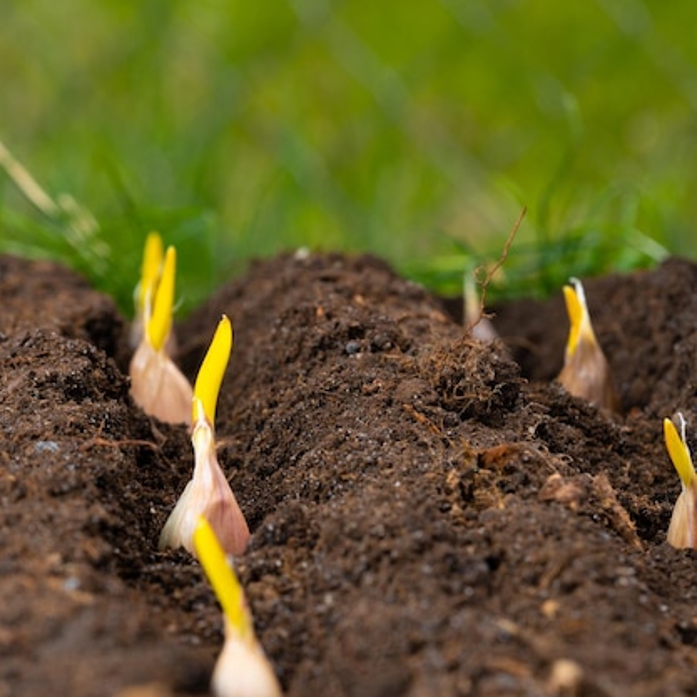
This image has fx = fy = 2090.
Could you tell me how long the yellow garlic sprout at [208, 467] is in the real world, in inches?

2.5

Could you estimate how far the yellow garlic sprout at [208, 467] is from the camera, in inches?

22.4

